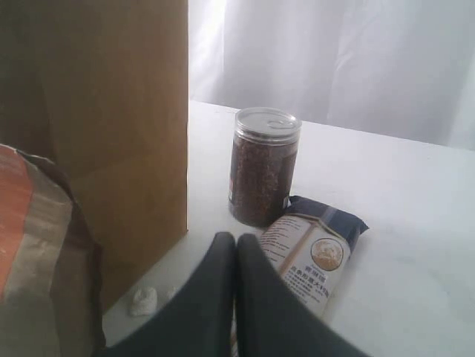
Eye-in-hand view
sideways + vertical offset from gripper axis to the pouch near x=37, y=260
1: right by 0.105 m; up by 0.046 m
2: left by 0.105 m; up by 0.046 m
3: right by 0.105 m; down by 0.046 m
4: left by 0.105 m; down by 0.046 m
4: left by 0.105 m; down by 0.046 m
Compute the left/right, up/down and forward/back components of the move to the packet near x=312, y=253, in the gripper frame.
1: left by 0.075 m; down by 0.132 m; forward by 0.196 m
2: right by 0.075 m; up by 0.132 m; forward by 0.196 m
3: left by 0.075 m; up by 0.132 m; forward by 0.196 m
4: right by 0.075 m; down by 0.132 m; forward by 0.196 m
4: right by 0.075 m; down by 0.132 m; forward by 0.196 m
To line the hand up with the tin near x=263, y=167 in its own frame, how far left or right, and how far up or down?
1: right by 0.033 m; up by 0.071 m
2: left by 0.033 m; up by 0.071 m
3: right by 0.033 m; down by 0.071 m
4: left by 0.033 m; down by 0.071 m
3: right by 0.033 m; down by 0.071 m
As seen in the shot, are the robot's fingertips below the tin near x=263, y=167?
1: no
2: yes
2: yes
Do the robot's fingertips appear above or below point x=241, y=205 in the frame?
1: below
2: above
1: below
